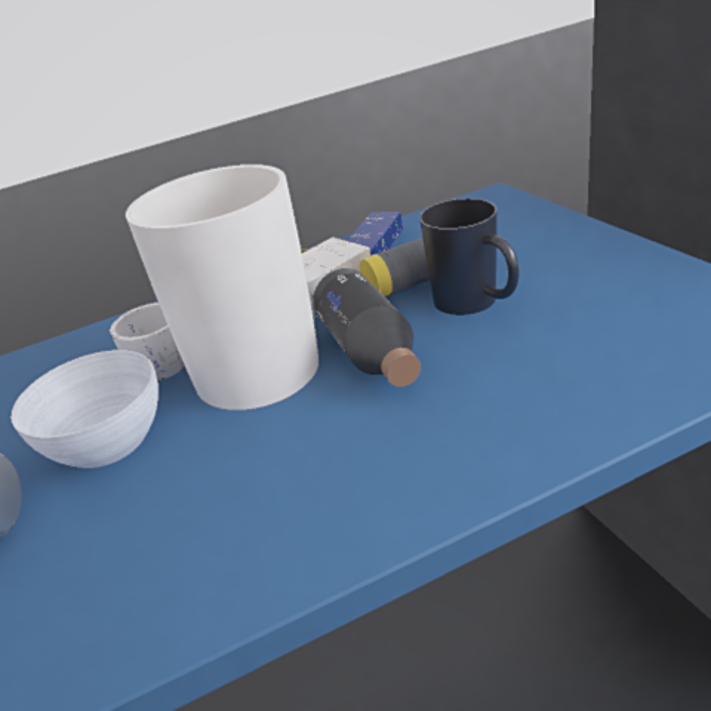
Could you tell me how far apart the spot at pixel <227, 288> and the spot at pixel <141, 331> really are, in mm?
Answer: 200
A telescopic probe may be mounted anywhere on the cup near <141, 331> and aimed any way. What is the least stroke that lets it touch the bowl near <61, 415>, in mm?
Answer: 16
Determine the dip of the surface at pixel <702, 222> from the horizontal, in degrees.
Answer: 90
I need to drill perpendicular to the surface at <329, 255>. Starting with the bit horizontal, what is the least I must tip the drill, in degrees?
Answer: 90
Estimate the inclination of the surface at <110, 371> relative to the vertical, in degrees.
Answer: 15
